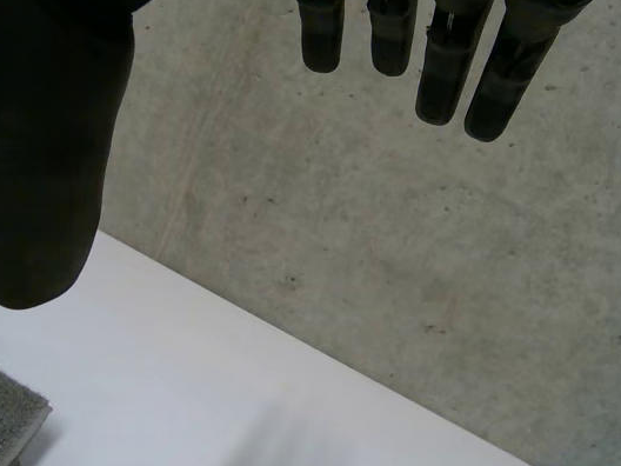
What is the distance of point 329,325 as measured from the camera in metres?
0.670

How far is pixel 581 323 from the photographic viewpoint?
1.934 feet

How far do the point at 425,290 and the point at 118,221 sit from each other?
0.480 metres

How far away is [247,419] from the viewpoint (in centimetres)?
50.1

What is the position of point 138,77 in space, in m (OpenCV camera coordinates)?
(-0.257, -0.232, 0.685)

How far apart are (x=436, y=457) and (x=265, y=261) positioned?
0.342m

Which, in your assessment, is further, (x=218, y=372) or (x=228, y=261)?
(x=228, y=261)

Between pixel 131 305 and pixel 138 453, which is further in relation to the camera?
pixel 131 305

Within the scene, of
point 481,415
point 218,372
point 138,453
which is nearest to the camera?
point 138,453

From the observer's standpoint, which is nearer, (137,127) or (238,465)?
(238,465)

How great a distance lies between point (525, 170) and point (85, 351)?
0.551 m

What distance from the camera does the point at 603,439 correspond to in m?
0.603

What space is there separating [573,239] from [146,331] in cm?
53.4

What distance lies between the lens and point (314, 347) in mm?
677

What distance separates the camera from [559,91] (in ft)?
1.830

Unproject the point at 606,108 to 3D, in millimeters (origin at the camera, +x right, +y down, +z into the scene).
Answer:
(348, -146, 549)

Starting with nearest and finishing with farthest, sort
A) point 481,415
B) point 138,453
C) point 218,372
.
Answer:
point 138,453, point 218,372, point 481,415

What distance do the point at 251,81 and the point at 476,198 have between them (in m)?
0.342

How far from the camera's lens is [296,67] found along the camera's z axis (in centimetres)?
62.7

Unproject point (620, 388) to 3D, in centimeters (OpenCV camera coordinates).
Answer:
(39.3, 19.8, 58.9)

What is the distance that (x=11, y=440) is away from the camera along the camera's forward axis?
33.6cm

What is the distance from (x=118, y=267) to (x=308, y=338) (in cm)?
28.9

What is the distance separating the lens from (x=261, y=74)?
64.0 cm
